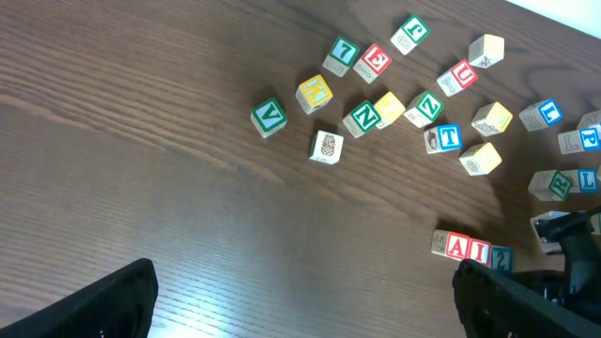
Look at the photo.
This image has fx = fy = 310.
Prompt: Do you know how wide the cube near column 268, row 115 is?
Response: ~37mm

